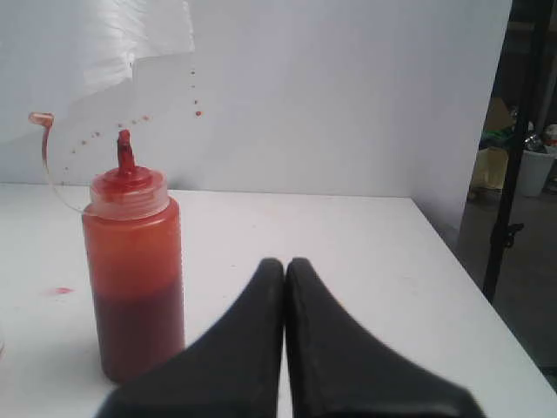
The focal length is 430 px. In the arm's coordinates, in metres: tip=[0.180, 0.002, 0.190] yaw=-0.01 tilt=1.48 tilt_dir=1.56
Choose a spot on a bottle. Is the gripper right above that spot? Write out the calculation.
Bottle: pixel (132, 270)
Where the gripper would land: below the picture
Error right in the picture ≈ -0.099 m
Error up in the picture ≈ 0.165 m
Picture right, in the arm's axes = (cos(yaw), sin(yaw)) = (cos(-0.01), sin(-0.01)) = (1.000, -0.010)
Picture up, in the arm's axes = (-sin(yaw), cos(yaw)) = (0.010, 1.000)
Move = error right × picture right + error up × picture up = -0.099 × (1.000, -0.010) + 0.165 × (0.010, 1.000) = (-0.097, 0.166) m
New position = tip + move = (0.180, 0.002) + (-0.097, 0.166) = (0.083, 0.168) m
Length of the move = √((-0.097)² + 0.166²) = 0.192 m
Lined up (within 0.02 m)? 0.192 ≥ 0.02, so no
